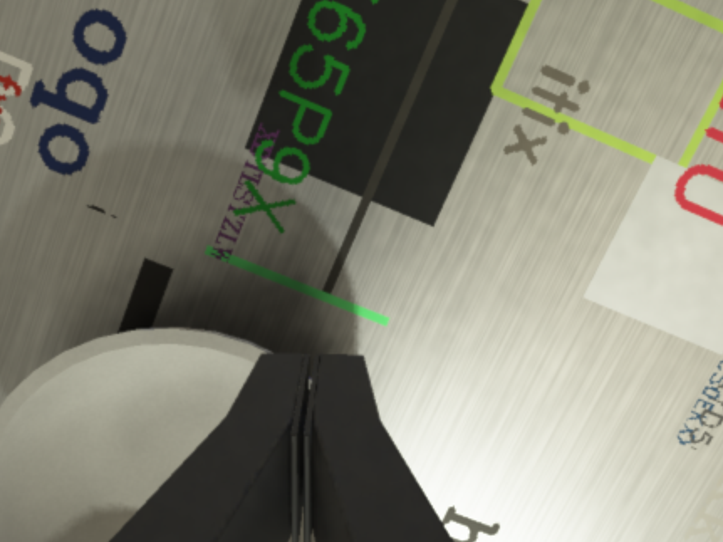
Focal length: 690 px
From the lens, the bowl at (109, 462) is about 0.16 metres away.
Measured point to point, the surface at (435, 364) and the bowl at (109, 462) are 0.08 metres apart.
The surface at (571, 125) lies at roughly 0.14 metres from the camera.
